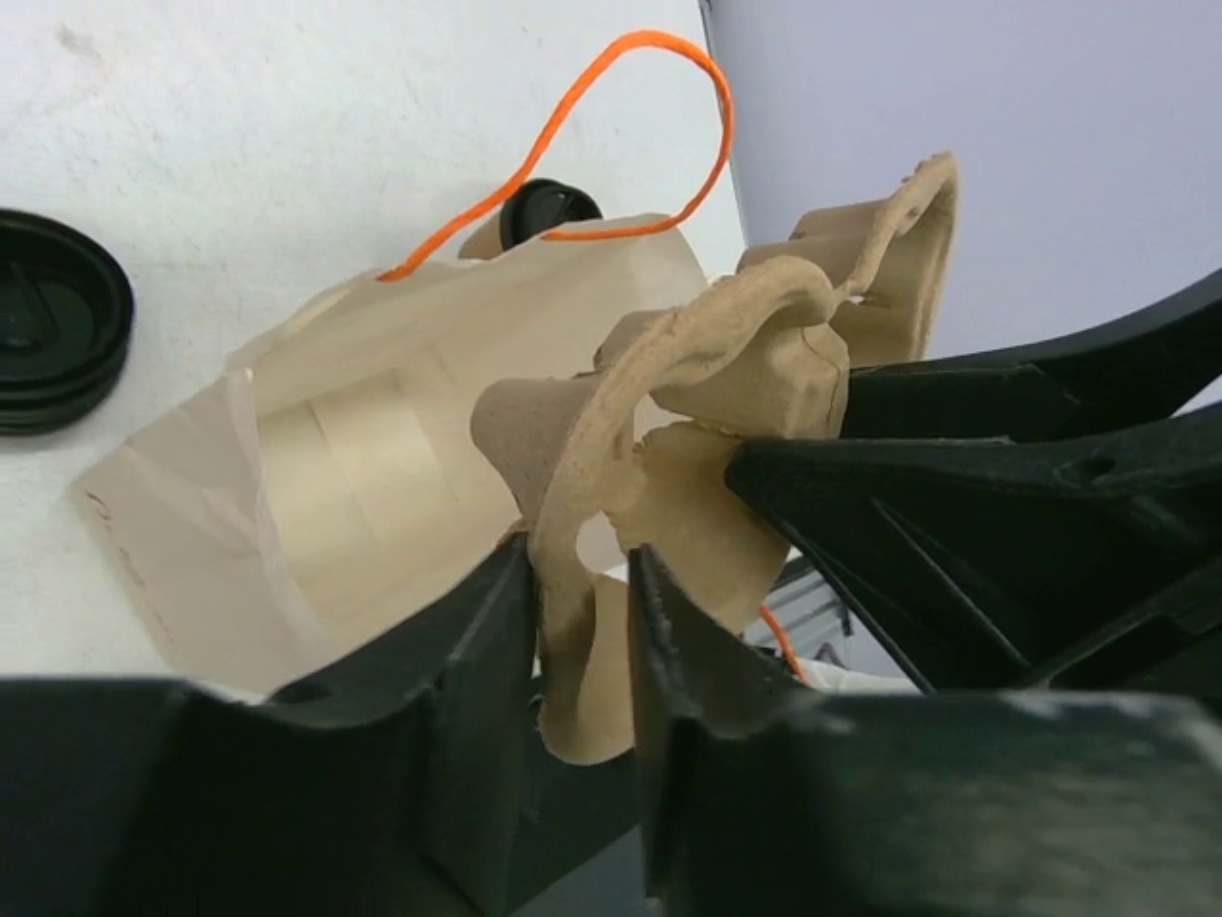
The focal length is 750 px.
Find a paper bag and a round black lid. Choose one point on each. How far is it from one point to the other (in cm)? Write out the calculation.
Paper bag: pixel (298, 507), depth ≈ 46.3 cm
Round black lid: pixel (65, 295), depth ≈ 33.9 cm
Gap across the image ≈ 11.8 cm
Depth gap = 46.3 - 33.9 = 12.4 cm
Total distance = sqrt(gap across the image^2 + depth gap^2) = sqrt(11.8^2 + 12.4^2) = 17.1 cm
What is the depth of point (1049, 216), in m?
0.674
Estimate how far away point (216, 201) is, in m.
0.454
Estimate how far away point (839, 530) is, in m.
0.180
